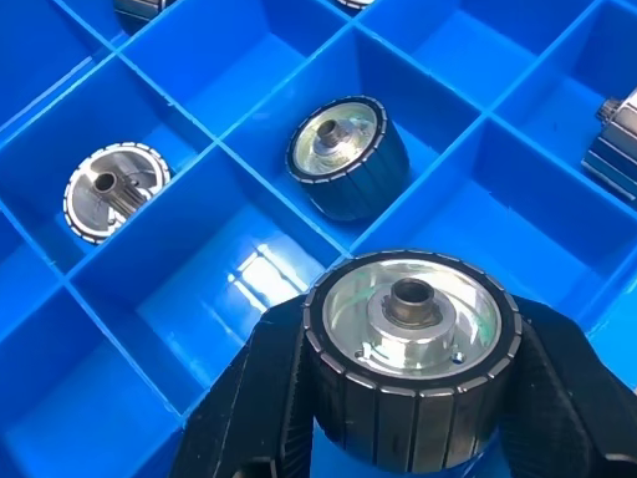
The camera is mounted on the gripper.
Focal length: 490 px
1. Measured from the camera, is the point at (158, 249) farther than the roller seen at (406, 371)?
Yes
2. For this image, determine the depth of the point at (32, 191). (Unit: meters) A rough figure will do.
Approx. 0.18 meters
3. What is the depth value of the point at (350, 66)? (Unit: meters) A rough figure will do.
Approx. 0.17 meters
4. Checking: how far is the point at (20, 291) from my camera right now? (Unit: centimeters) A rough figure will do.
Approx. 18 centimeters
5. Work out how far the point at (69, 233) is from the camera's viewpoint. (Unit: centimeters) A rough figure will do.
Approx. 19 centimeters
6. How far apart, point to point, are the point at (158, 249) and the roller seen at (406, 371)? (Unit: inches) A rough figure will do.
Approx. 4 inches
